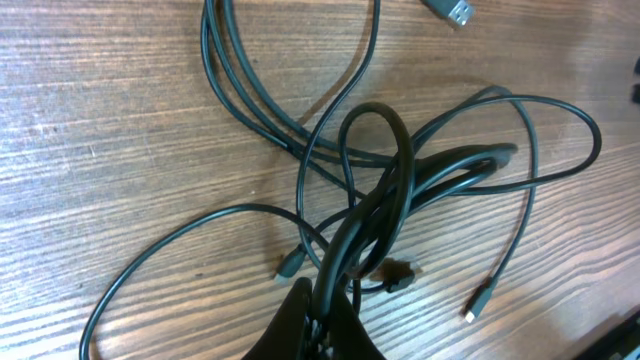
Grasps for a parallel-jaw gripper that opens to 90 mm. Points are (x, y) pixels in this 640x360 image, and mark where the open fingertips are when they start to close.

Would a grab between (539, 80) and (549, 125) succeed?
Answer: Yes

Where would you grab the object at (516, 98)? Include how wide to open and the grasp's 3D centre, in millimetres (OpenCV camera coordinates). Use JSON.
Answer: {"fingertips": [[534, 118], [541, 83]], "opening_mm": 27, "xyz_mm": [171, -63, 254]}

